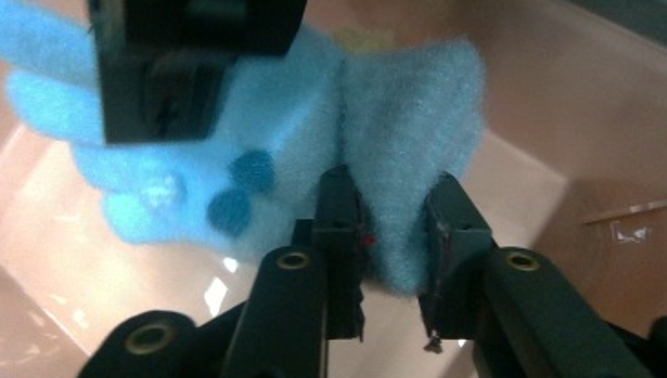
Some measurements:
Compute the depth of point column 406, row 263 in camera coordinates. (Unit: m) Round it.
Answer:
Point column 406, row 263 lies at roughly 0.08 meters from the camera.
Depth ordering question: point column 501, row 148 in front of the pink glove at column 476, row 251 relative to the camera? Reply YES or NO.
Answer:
I can't find the pink glove in this picture.
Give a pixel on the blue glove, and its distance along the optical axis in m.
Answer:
column 362, row 121, 0.10 meters
